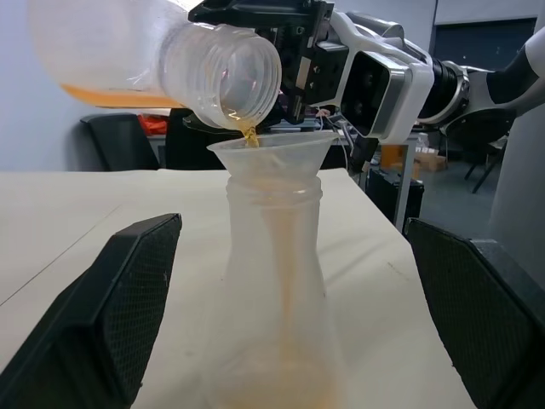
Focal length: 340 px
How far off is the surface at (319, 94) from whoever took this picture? The camera is separated from the surface at (319, 94) by 7.9 inches.
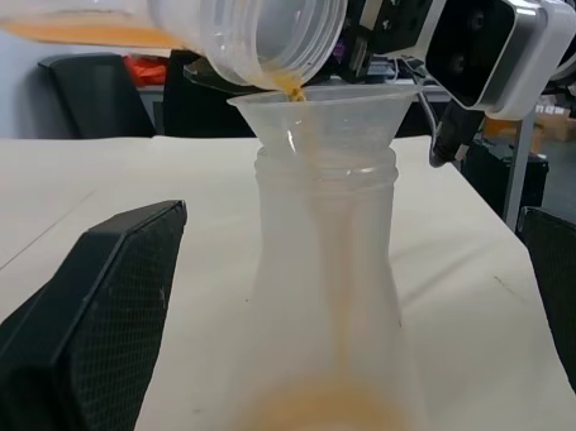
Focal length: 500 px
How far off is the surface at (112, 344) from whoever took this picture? The camera is separated from the surface at (112, 344) by 2.7 inches.
